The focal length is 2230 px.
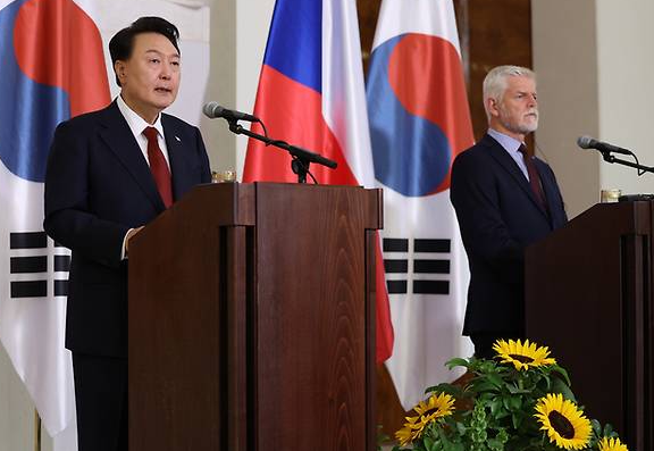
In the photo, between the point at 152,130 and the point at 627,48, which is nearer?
the point at 152,130

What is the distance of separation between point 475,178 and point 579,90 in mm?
3776

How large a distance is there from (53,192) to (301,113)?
3281 millimetres

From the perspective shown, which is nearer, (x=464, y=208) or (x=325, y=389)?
(x=325, y=389)

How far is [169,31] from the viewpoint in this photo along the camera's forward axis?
19.8ft

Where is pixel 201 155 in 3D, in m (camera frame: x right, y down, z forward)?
(-0.34, -0.19, 6.14)

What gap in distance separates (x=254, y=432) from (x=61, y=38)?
3.72 m

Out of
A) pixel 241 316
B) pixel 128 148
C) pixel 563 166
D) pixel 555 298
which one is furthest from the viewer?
pixel 563 166

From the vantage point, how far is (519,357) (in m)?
5.27

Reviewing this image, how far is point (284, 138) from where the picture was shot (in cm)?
876

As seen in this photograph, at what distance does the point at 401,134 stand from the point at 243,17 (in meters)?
0.99

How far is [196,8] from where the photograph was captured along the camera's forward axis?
9634 millimetres

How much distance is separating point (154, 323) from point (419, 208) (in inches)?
175

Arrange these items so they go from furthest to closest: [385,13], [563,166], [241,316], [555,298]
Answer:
[563,166], [385,13], [555,298], [241,316]

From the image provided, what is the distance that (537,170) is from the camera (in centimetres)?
787

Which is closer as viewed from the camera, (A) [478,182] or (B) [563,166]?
(A) [478,182]

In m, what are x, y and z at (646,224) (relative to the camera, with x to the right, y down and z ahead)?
(0.92, 0.00, 6.44)

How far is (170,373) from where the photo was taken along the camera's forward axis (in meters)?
4.76

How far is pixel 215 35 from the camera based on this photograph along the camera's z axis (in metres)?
10.1

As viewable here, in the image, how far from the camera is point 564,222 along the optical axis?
7.89 metres

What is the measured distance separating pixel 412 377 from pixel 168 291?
445cm

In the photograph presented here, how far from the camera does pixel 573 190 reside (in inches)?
440

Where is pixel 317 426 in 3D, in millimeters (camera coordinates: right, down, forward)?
(-20, 422, 4698)
